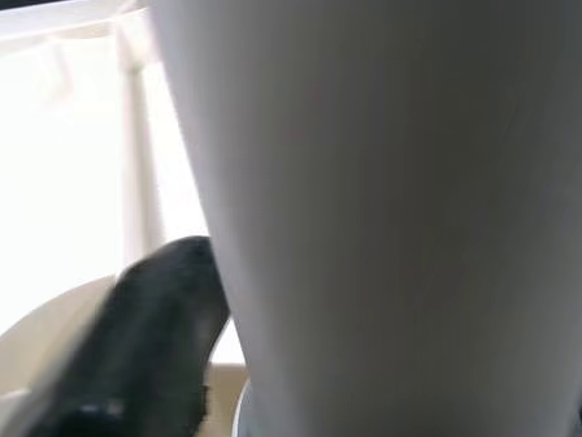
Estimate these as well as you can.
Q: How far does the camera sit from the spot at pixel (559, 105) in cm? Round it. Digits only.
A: 4
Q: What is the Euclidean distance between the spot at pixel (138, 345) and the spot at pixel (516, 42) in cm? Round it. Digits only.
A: 5
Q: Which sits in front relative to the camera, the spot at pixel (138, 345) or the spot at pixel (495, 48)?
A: spot at pixel (495, 48)
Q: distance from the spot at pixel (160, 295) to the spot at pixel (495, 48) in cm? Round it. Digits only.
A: 5
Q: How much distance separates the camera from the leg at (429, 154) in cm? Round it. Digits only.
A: 5
